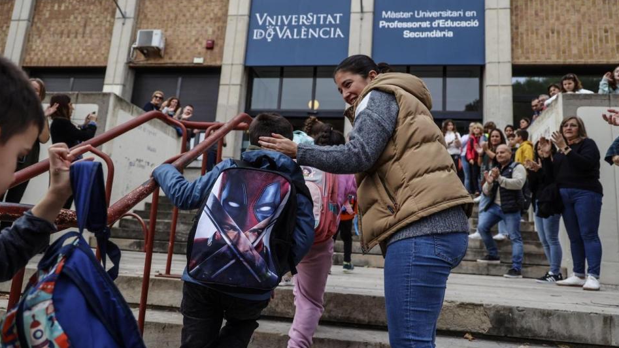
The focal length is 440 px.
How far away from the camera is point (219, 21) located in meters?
13.0

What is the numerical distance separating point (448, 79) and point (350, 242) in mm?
8181

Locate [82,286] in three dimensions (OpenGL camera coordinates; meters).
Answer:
(-0.58, -0.29, -1.13)

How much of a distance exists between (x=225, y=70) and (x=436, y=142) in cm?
1144

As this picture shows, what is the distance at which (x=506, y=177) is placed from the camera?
6009 mm

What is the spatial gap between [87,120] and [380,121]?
6.27 metres

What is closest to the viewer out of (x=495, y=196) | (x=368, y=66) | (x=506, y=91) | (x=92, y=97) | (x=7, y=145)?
(x=7, y=145)

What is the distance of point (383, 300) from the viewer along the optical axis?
3.07 metres

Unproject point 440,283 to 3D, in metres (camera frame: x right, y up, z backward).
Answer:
(0.51, -0.42, -1.69)

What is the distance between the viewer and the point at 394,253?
1737 mm

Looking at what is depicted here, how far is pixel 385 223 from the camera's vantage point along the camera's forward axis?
1.76 meters

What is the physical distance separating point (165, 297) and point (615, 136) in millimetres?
5907

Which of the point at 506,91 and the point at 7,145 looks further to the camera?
the point at 506,91

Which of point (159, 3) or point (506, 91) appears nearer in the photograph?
point (506, 91)

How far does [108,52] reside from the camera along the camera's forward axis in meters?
13.2

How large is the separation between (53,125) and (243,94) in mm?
7717

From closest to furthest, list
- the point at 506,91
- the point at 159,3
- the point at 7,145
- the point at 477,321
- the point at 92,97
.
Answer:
the point at 7,145 → the point at 477,321 → the point at 92,97 → the point at 506,91 → the point at 159,3

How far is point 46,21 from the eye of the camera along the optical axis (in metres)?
13.6

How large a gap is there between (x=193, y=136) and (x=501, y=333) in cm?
672

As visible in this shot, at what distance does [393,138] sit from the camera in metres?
1.82

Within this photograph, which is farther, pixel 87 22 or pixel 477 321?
pixel 87 22

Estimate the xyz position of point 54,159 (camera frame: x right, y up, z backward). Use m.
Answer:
(-0.74, 0.04, -1.28)

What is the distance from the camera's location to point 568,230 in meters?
4.96
